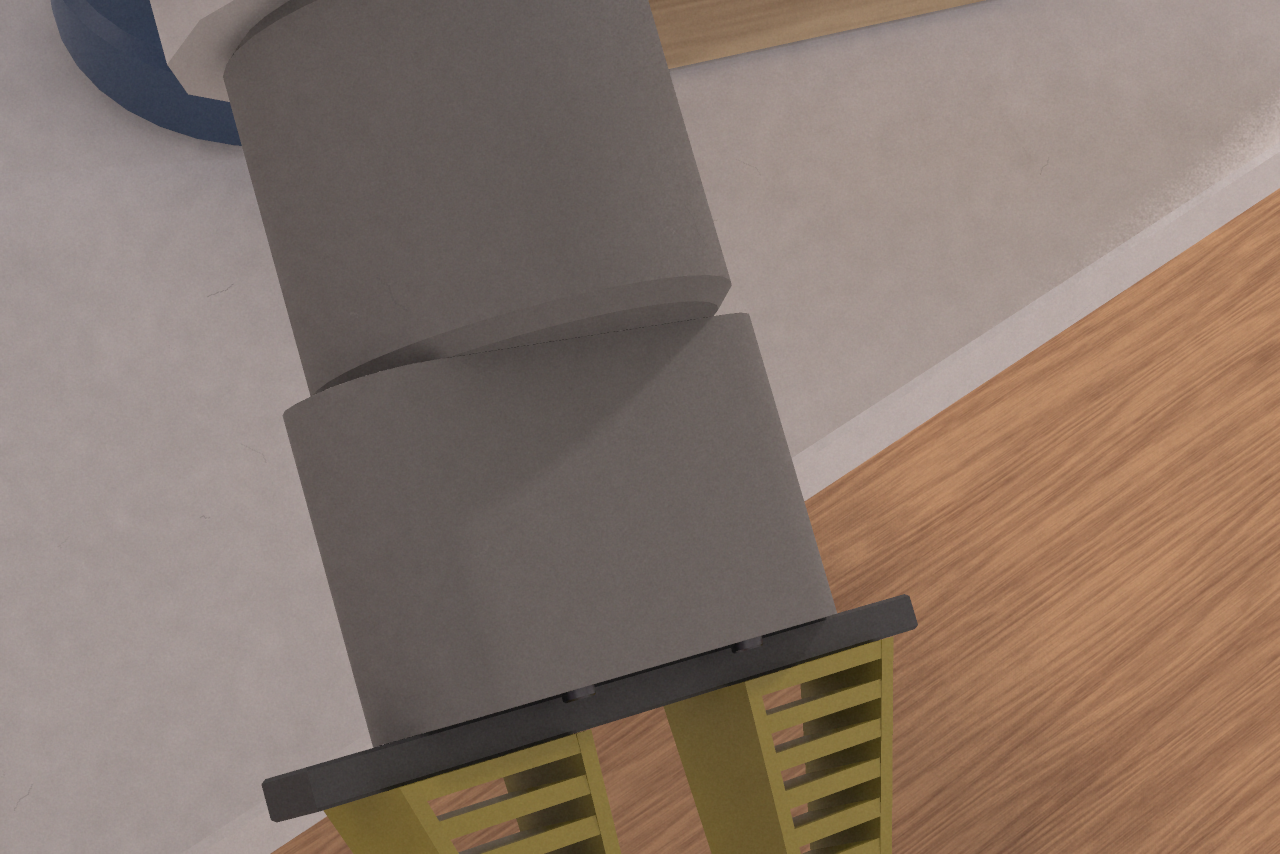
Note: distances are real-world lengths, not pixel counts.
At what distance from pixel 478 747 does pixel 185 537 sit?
327mm

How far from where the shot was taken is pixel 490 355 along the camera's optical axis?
33.3cm

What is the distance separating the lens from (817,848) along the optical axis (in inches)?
14.85

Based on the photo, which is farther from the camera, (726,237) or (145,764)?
(726,237)

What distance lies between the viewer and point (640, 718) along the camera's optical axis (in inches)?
55.62

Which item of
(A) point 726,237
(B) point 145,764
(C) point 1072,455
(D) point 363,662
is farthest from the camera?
(C) point 1072,455

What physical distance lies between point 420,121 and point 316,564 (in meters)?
0.323

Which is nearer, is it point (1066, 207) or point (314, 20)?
point (314, 20)

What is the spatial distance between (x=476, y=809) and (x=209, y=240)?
40.2cm

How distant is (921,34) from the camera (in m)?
0.759

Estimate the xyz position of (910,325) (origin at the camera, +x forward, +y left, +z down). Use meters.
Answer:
(0.694, -0.080, -0.030)

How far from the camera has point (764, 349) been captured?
0.685m

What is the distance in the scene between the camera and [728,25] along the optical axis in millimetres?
732

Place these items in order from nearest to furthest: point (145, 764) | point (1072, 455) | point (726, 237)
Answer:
point (145, 764)
point (726, 237)
point (1072, 455)

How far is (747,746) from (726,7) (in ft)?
1.342

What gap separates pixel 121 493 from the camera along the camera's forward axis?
643mm

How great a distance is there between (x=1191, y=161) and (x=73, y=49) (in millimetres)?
347

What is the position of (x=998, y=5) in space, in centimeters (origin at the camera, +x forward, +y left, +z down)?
(76.9, -11.7, -13.8)

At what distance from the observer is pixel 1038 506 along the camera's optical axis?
151.7cm

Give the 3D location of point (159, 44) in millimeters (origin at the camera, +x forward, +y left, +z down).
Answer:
(687, 140, -112)

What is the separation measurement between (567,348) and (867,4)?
430 mm

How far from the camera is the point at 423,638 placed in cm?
32.0
